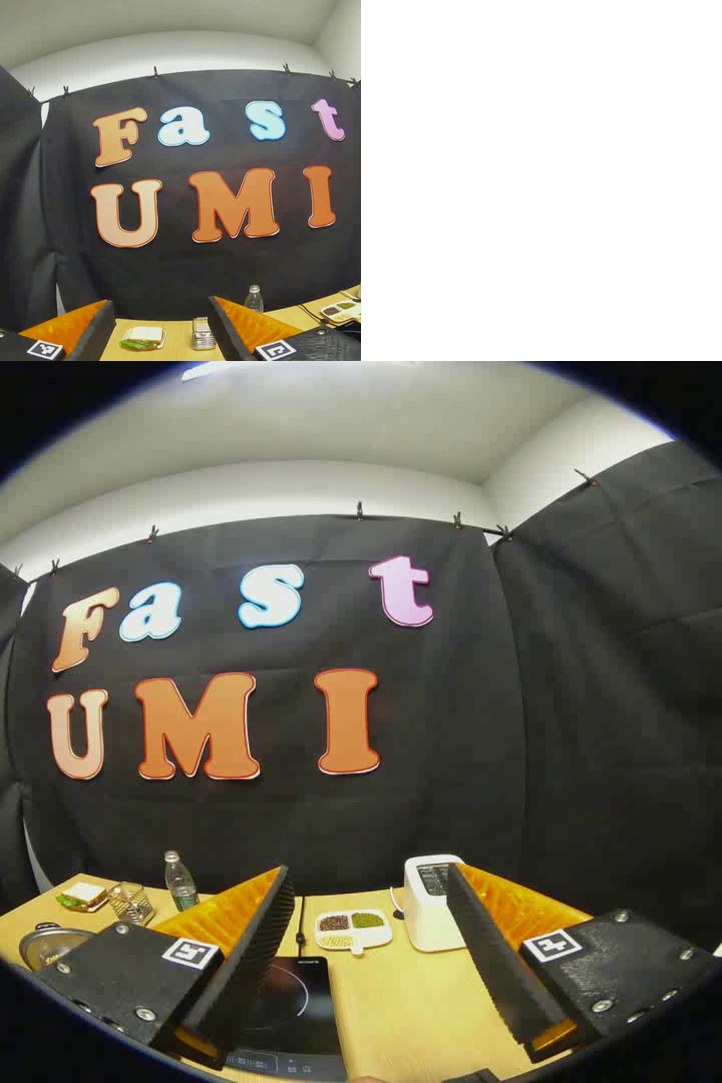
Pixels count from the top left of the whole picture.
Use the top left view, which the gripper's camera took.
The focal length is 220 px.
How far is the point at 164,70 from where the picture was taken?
1.184 m

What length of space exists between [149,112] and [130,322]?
1.131 metres

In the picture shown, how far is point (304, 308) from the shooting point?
626 millimetres

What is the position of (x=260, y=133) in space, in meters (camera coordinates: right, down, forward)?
(0.381, -0.252, 0.945)

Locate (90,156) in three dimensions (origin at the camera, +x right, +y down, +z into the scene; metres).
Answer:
(-0.448, -0.143, 1.011)

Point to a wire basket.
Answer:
(203, 333)

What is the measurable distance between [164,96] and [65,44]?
141.0 cm

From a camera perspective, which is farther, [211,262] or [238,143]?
[238,143]

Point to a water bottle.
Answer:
(255, 299)

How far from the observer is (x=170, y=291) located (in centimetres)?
81.9

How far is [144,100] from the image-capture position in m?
1.091

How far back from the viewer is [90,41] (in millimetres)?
1468

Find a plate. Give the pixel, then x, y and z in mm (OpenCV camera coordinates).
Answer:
[163, 339], at (-40, 595, 526)

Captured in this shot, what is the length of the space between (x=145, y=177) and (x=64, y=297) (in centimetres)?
79.0

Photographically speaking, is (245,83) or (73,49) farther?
(73,49)

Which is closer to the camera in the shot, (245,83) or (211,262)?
(211,262)

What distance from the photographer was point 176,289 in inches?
32.25

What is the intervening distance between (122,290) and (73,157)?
798 mm

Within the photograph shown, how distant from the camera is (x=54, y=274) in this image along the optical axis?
31.03 inches

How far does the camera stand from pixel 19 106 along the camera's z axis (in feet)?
2.768
